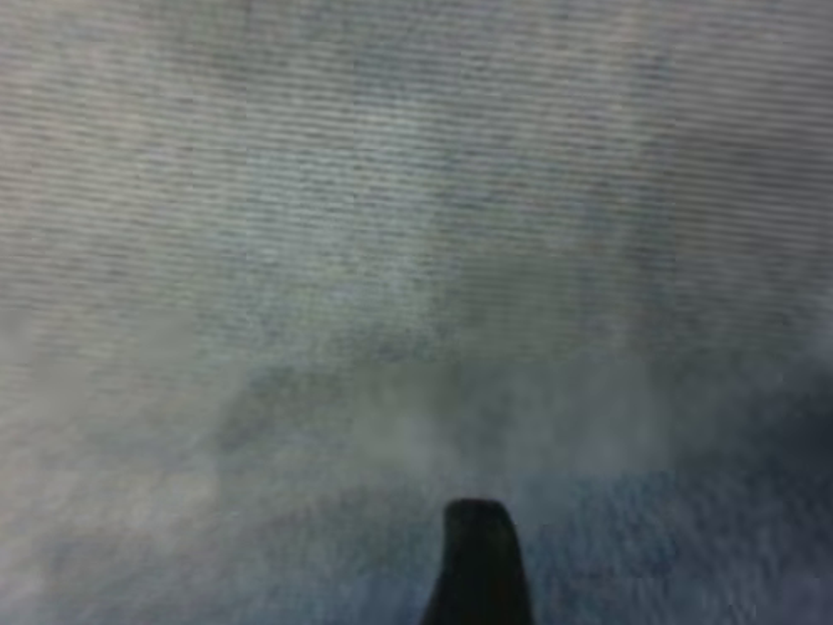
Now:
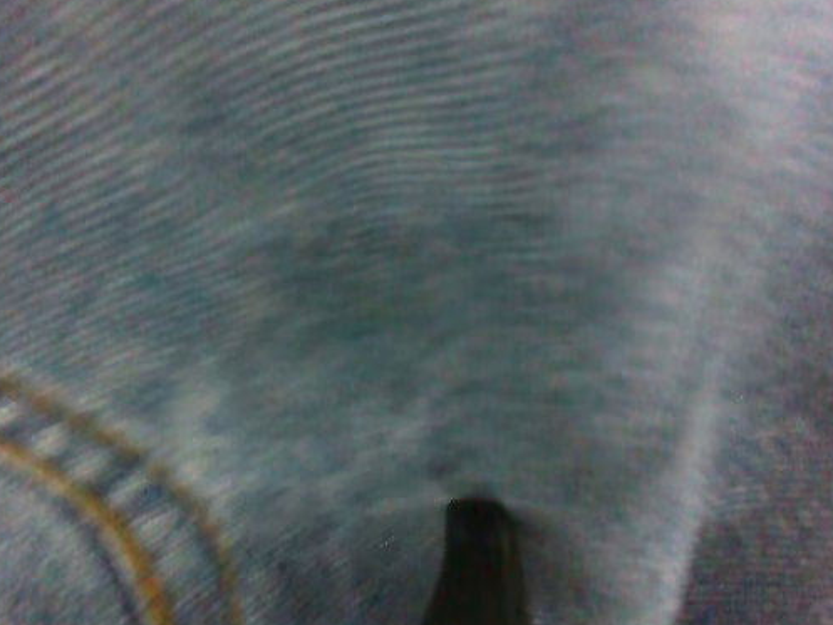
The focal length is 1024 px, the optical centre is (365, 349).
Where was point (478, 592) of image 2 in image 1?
on the gripper
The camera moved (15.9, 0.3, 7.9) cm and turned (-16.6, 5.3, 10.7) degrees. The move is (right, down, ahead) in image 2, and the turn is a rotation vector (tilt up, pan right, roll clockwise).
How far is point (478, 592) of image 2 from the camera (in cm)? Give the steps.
In image 1: it moves with the camera, so can't triangulate
Depth ≈ 10.1 cm
